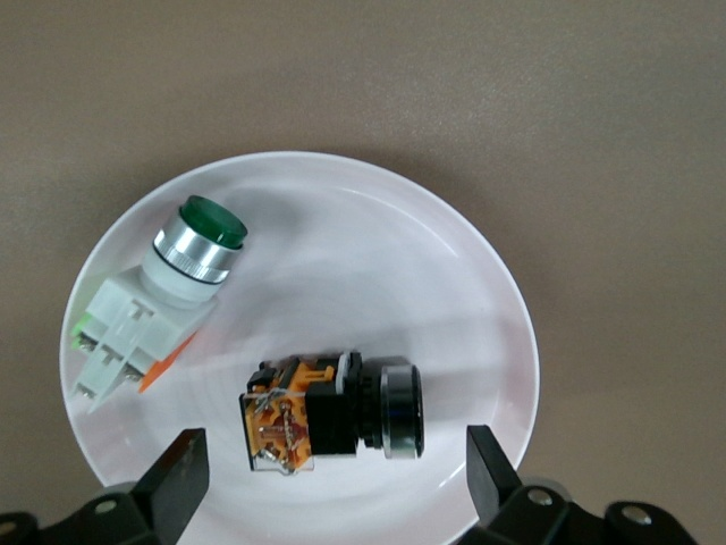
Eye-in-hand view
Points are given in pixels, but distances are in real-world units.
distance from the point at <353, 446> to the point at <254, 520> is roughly 3.1 inches
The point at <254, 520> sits 7.9 inches from the camera.
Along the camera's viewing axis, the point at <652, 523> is 3.6 inches out.
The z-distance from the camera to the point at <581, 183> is 6.5 inches.
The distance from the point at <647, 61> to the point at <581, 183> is 1.8 inches.
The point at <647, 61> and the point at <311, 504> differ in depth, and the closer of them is the point at <647, 61>.
